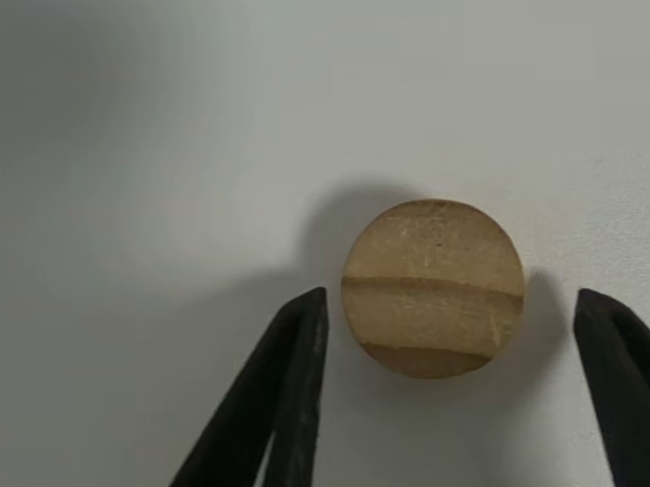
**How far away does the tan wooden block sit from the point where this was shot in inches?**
4.7 inches

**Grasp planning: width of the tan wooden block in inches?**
1.3 inches

